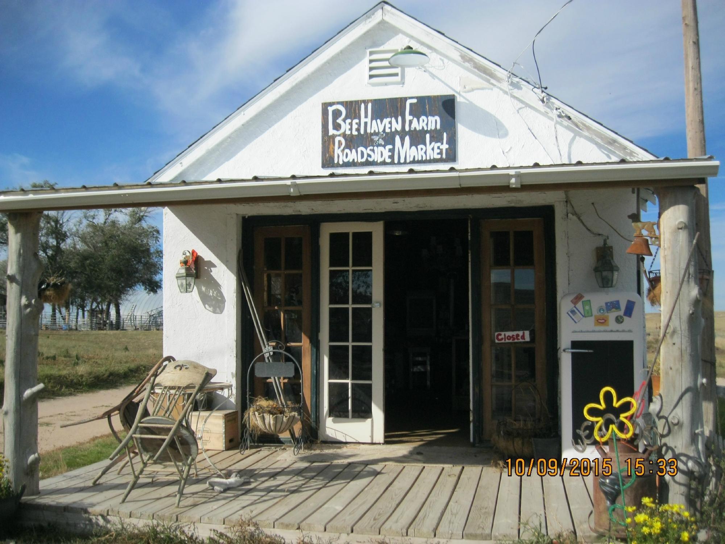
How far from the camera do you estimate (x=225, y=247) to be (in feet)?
20.7

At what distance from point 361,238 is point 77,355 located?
1418 centimetres

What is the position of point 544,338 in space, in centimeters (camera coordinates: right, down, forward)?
(168, 62, 575)

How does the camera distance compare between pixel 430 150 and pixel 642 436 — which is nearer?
pixel 642 436

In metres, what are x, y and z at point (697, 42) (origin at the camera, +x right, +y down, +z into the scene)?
(3.16, -2.16, 5.86)

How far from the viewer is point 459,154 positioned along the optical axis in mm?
5988

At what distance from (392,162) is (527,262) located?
160 centimetres

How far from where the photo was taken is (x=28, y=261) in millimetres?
4770

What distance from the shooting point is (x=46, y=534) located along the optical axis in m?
4.30

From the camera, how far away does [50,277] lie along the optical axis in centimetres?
533

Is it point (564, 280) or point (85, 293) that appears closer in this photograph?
point (564, 280)

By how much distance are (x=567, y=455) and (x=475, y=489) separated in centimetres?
98

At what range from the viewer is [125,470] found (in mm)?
5406

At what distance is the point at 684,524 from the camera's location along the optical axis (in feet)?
11.4

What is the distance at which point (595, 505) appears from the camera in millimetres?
3787

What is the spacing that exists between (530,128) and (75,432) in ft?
27.3

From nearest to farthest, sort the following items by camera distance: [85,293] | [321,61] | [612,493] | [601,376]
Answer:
[612,493], [601,376], [321,61], [85,293]

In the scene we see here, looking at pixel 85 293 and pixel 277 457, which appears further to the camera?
pixel 85 293

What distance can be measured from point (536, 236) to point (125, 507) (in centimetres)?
411

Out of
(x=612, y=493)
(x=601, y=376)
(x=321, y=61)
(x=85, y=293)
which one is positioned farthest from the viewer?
(x=85, y=293)

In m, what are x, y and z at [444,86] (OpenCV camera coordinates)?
(0.80, -1.80, 6.05)

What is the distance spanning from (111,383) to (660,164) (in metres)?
14.7

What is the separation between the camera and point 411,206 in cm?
594
